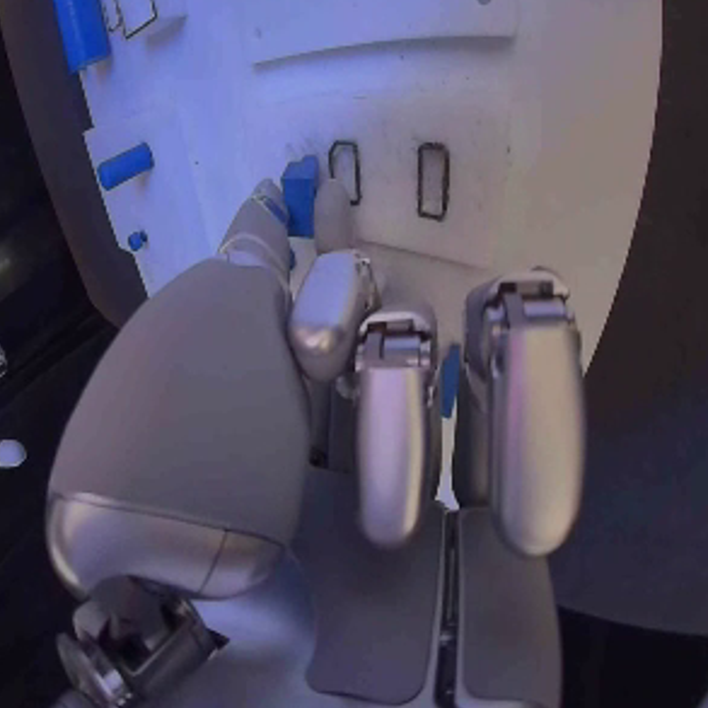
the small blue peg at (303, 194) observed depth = 12 cm.
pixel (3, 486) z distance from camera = 45 cm.
